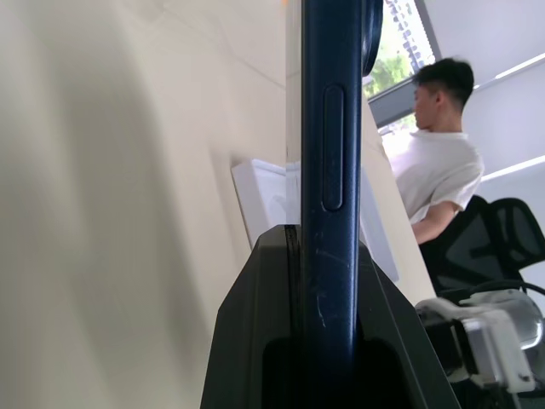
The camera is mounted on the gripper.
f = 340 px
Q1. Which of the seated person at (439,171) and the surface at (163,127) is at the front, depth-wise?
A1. the surface at (163,127)

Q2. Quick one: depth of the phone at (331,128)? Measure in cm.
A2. 5.9 centimeters

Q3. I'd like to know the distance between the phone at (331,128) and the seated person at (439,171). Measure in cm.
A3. 118.1 centimeters

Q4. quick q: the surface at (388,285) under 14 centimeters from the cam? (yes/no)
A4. yes

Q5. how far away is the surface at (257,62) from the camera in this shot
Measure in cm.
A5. 35.7 centimeters

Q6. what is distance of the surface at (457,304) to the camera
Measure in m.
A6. 0.295 meters

